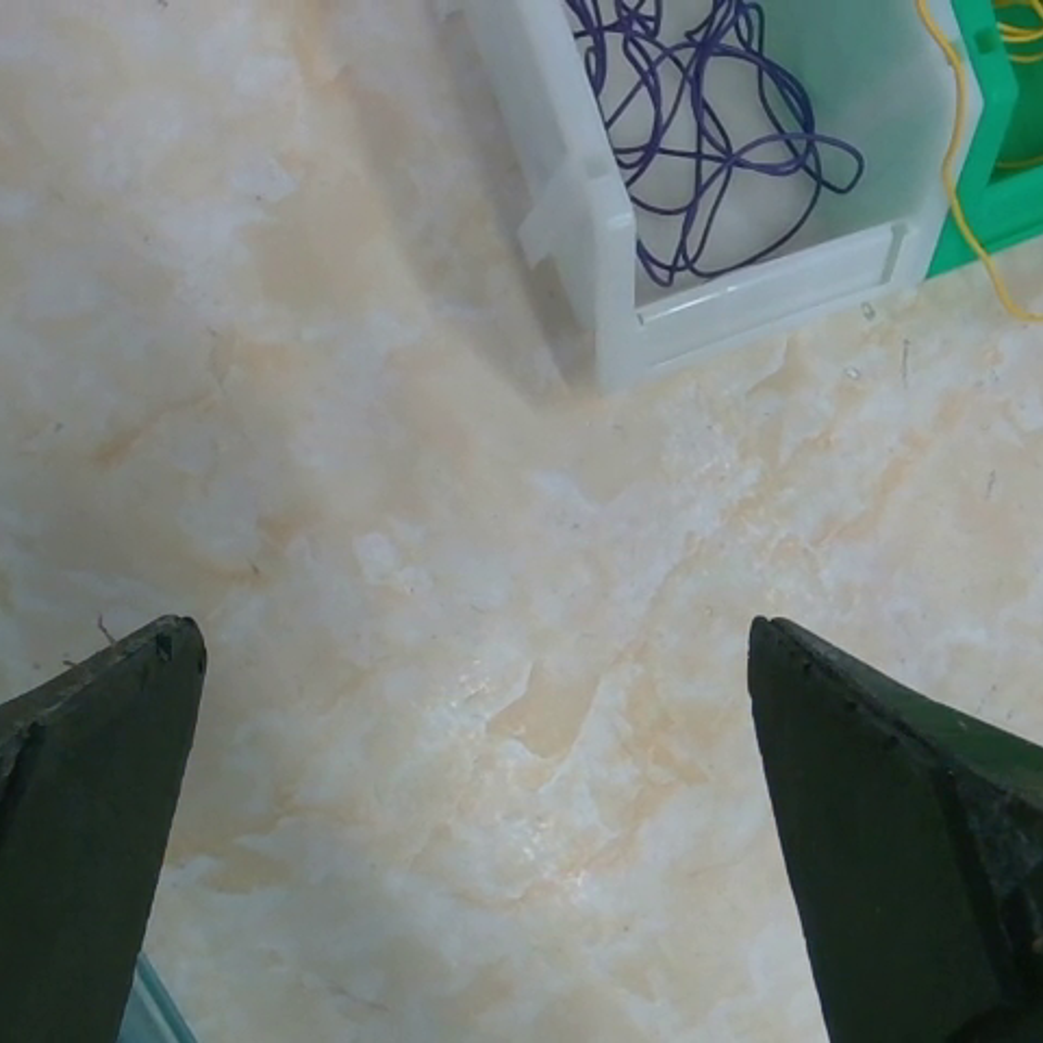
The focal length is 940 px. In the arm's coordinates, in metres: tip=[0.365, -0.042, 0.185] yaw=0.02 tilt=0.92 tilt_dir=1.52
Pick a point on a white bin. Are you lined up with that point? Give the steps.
White bin: at (857, 48)
Spot straight below the gripper: (421, 604)
Gap right in the picture ~ 0.131 m
Gap up in the picture ~ 0.173 m
Picture right, in the arm's axes = (cos(yaw), sin(yaw)) = (cos(0.02), sin(0.02)) = (1.000, 0.020)
Picture up, in the arm's axes = (-sin(yaw), cos(yaw)) = (-0.020, 1.000)
Move = gap right * picture right + gap up * picture up = 0.131 * (1.000, 0.020) + 0.173 * (-0.020, 1.000) = (0.128, 0.176) m
Target = tip + move = (0.365, -0.042) + (0.128, 0.176) = (0.493, 0.134) m
Distance to move = sqrt(0.128**2 + 0.176**2) = 0.218 m
Lined up (within 0.02 m)? 0.218 >= 0.02, so no
